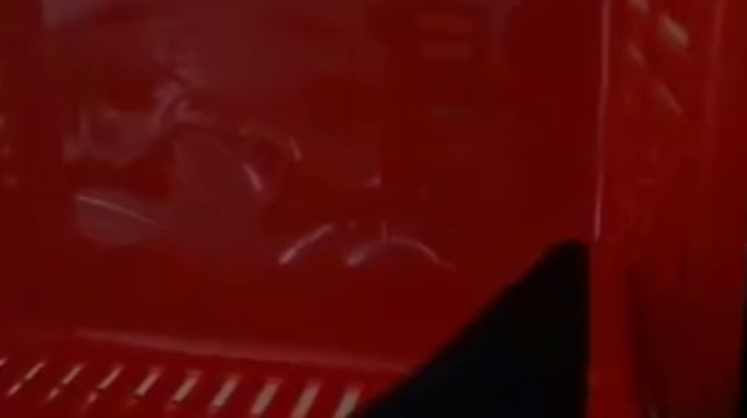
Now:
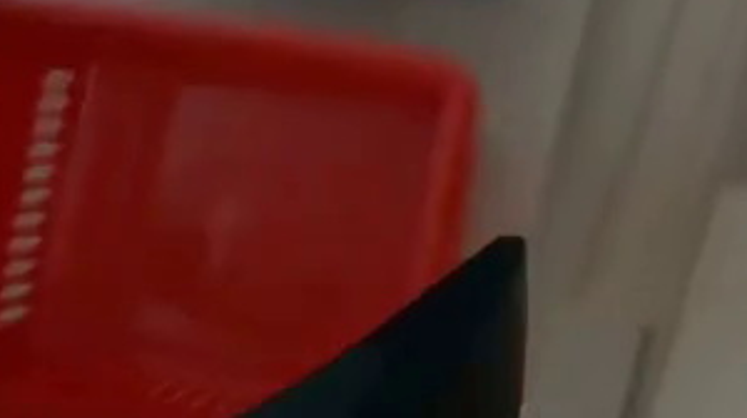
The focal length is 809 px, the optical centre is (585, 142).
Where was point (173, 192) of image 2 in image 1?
[117, 43]
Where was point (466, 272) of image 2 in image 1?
on the gripper
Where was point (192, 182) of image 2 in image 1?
[145, 20]
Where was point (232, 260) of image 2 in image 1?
[250, 132]
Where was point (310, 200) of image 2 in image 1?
[351, 15]
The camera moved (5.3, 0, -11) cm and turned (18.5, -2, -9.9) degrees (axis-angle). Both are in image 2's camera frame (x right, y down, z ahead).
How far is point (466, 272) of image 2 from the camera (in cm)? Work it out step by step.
In image 1: it moves with the camera, so can't triangulate
Estimated depth ≈ 9.2 cm
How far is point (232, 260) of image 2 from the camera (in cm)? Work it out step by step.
In image 1: (250, 132)
Lens distortion: small
Corrected for the turn = (250, 132) rotated by (-18.5, 2, 9.9) degrees = (255, 340)
Parallax in y = 340 − 260 = 80 px
Pixels from centre = 340 − 142 = 198 px
Depth = (focal length × move down − pixels from centre × move ahead) / parallax = (809 × 0 − 198 × (-11)) / 80 = (0 − (-2178)) / 80 = 2178 / 80 = 27.2 cm
